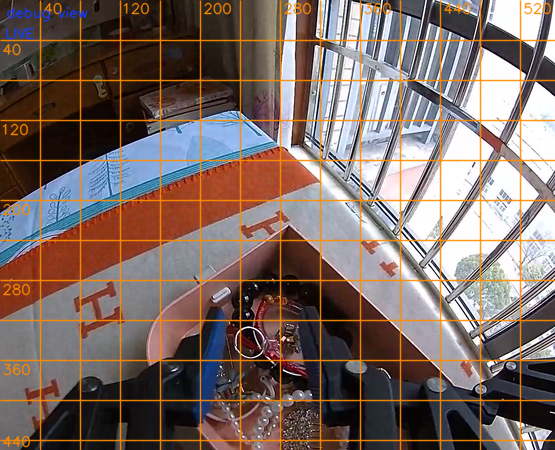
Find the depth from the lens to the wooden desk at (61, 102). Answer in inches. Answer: 25.2 inches or so.
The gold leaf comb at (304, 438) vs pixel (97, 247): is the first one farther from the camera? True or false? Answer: False.
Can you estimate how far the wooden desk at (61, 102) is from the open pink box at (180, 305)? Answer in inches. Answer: Around 37.6 inches.
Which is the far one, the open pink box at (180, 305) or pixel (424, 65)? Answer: I think pixel (424, 65).
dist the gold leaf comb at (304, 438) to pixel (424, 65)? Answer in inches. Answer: 25.3 inches
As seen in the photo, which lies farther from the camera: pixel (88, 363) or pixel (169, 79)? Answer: Looks like pixel (169, 79).
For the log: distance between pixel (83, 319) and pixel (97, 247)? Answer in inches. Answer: The distance is about 3.1 inches.
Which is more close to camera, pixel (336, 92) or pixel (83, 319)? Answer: I'd say pixel (83, 319).
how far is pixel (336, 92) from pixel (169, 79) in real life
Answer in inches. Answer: The distance is about 22.7 inches.
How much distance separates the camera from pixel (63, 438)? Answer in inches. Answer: Maybe 1.4 inches.
